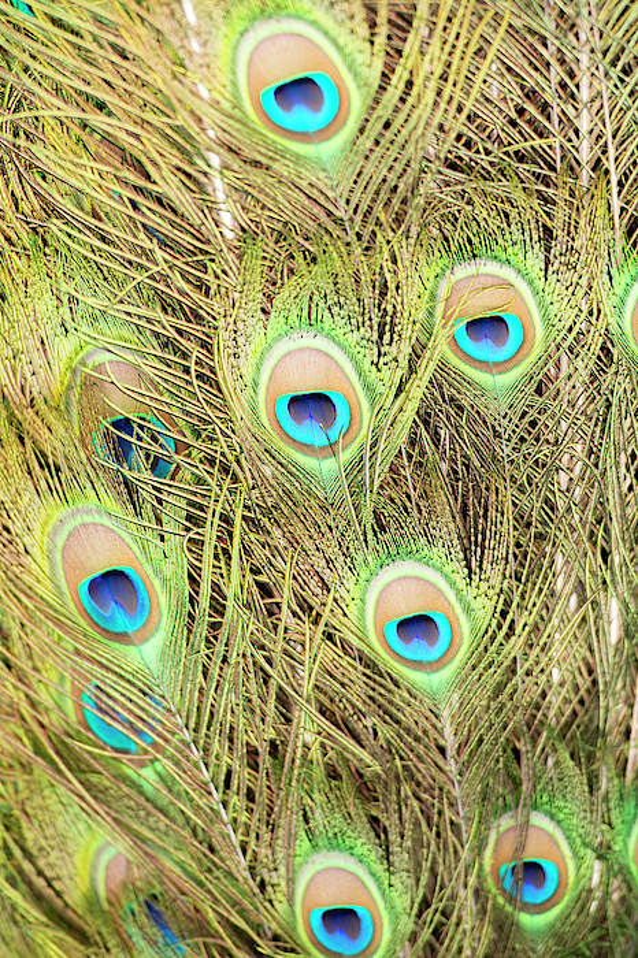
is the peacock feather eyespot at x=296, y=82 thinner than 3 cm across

no

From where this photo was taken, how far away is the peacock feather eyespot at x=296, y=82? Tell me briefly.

The distance between the lens and the peacock feather eyespot at x=296, y=82 is 33 cm.

